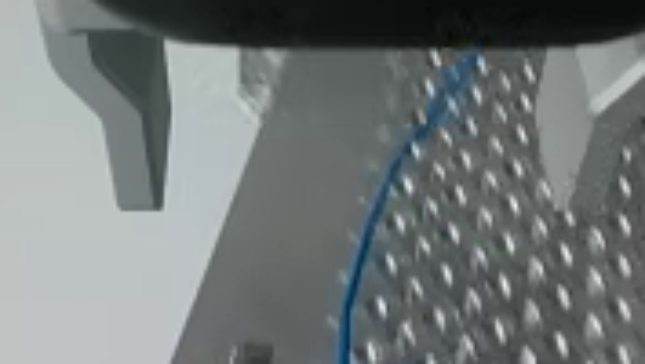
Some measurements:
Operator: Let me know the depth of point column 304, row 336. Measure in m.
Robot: 0.375
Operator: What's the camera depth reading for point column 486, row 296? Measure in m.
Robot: 0.389
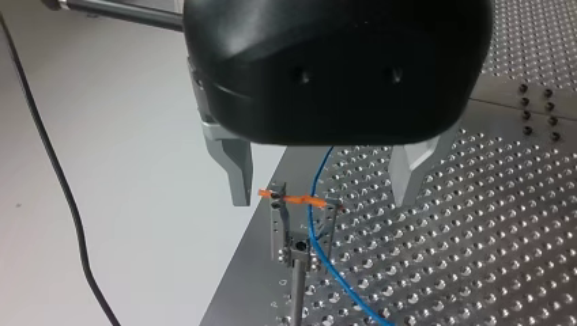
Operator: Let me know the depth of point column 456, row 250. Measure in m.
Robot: 0.367
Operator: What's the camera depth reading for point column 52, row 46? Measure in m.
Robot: 1.875
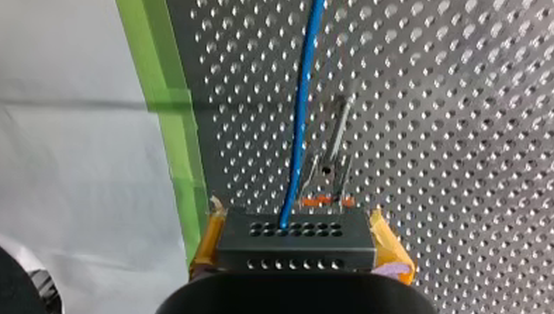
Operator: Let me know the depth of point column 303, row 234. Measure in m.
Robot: 0.113
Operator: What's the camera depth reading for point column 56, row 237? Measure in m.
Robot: 0.602
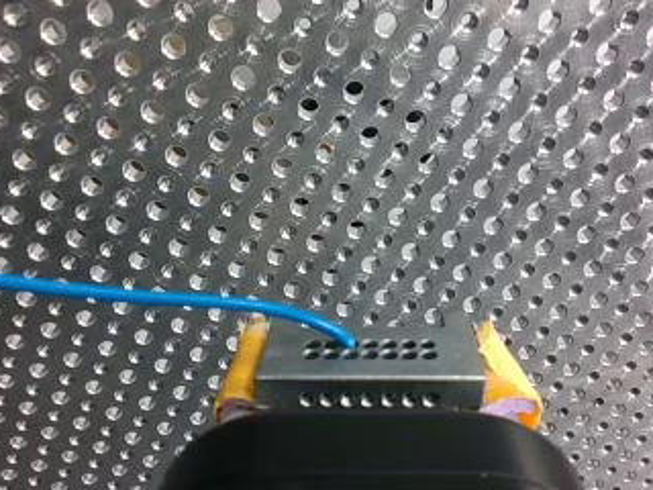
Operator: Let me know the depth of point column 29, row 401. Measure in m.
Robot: 0.335
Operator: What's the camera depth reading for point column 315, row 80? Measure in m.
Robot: 0.250
